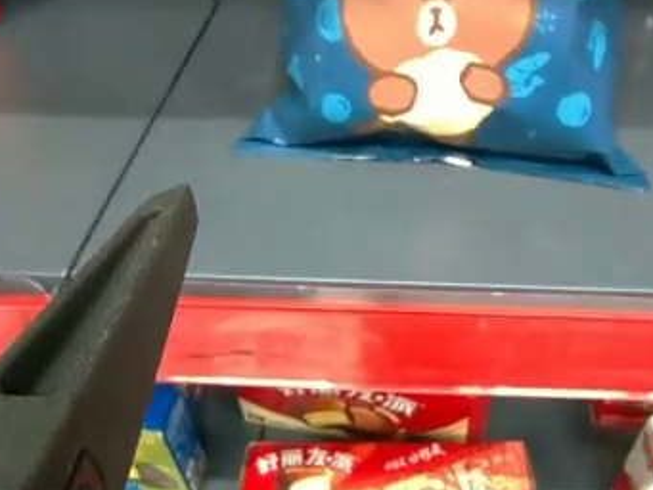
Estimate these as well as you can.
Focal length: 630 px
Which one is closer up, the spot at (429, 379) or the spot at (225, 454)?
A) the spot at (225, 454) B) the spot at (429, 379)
B

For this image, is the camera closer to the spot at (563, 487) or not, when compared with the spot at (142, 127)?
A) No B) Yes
A

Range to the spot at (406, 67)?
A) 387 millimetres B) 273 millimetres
B

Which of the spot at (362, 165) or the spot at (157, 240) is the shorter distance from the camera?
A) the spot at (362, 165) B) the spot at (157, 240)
B

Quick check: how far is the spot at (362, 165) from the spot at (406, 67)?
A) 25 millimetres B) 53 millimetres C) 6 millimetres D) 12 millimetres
B

